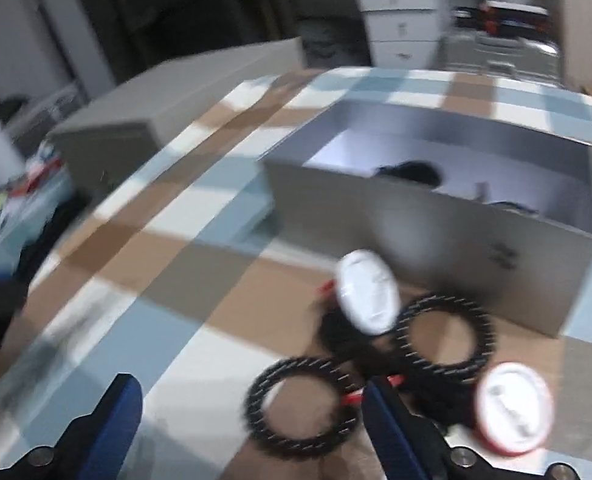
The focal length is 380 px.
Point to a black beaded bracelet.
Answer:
[301,412]

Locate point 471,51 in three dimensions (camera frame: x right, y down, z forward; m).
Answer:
(0.656, -0.701, 1.146)

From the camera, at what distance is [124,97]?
24.14 inches

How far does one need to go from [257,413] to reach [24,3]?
140.63 inches

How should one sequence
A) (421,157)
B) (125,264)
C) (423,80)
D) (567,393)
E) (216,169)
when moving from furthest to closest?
1. (423,80)
2. (216,169)
3. (125,264)
4. (421,157)
5. (567,393)

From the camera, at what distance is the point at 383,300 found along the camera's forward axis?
181 mm

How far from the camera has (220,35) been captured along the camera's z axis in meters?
1.830

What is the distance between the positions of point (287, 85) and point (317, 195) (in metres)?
0.378

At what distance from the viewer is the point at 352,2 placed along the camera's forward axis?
1.768 metres

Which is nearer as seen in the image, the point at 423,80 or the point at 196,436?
the point at 196,436

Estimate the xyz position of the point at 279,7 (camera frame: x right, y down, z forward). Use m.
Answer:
(-0.059, -1.392, 1.924)

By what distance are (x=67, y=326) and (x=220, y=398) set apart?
5.69 inches

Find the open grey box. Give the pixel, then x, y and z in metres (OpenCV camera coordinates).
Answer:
(432, 230), at (0.065, -0.005, 0.169)

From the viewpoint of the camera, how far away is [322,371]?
0.544 ft

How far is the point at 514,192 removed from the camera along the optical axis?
21.9 cm

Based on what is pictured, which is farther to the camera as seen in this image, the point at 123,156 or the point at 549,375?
the point at 123,156

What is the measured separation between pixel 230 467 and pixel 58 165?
0.994 meters

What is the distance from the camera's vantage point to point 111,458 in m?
0.075

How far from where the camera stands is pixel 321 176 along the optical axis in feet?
0.629
